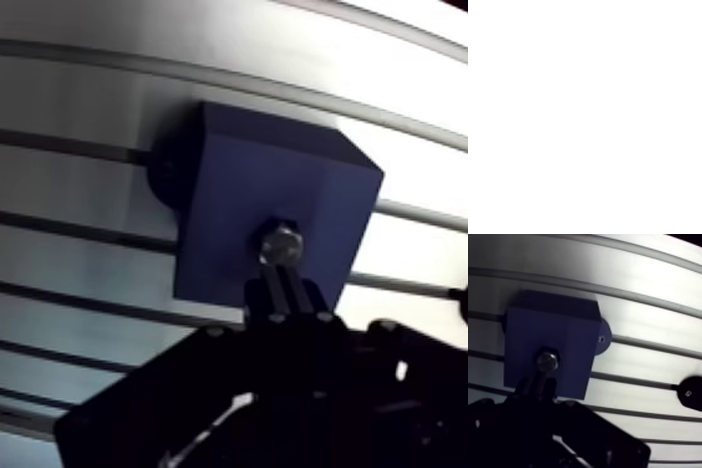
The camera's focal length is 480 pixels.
Subtracting the depth of the blue block at pixel [229, 186] from that of pixel [107, 91] gives 1.8 in.
The camera is separated from pixel [234, 109] by 9.0 in.
Looking through the camera, pixel [111, 286] is about 11.2 in away.
Depth comparison of pixel [193, 37] and pixel [249, 138]: the farther is pixel [193, 37].
